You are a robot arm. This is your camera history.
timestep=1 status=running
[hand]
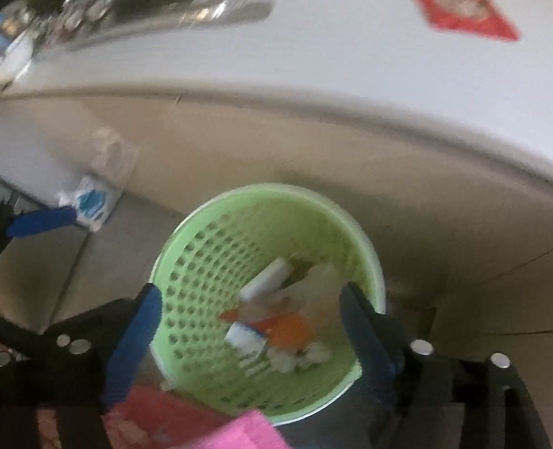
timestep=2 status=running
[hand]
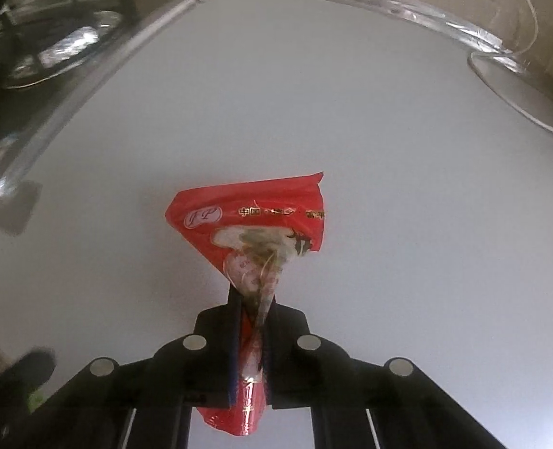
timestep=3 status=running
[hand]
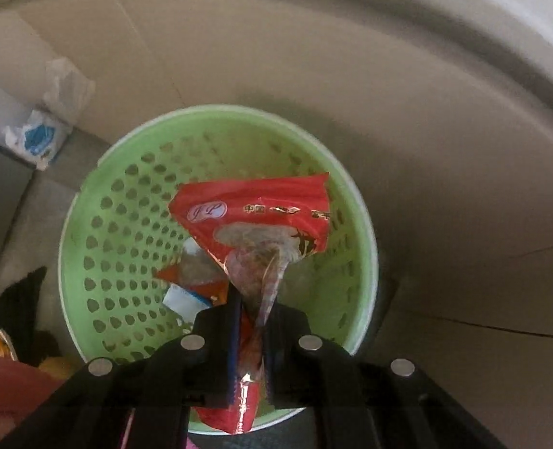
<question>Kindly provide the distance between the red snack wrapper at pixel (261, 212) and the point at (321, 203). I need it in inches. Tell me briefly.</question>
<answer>Approximately 1.1 inches.</answer>
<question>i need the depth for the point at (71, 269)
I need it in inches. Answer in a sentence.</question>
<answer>It's roughly 8.8 inches from the lens.</answer>
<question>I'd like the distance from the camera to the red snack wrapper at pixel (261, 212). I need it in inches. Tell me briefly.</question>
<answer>4.9 inches, roughly.</answer>
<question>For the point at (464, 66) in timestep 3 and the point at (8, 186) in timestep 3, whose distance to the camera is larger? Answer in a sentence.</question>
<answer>The point at (8, 186) in timestep 3 sits farther back.</answer>
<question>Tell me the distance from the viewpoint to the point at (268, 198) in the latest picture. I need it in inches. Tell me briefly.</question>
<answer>5.0 inches or so.</answer>
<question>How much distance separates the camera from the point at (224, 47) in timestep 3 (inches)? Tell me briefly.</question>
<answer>Looks like 7.7 inches.</answer>
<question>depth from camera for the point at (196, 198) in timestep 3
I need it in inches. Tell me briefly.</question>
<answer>Approximately 5.0 inches.</answer>
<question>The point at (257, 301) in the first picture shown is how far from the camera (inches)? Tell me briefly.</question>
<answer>20.6 inches from the camera.</answer>
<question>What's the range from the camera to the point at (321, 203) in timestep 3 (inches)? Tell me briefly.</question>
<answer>5.2 inches or so.</answer>
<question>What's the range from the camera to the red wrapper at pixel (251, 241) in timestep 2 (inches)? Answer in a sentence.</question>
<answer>The depth is 4.3 inches.</answer>
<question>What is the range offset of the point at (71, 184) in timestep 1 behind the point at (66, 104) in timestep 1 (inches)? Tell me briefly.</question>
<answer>Roughly 30.2 inches farther from the camera.</answer>
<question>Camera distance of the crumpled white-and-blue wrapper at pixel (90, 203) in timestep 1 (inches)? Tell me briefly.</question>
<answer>Looks like 46.5 inches.</answer>
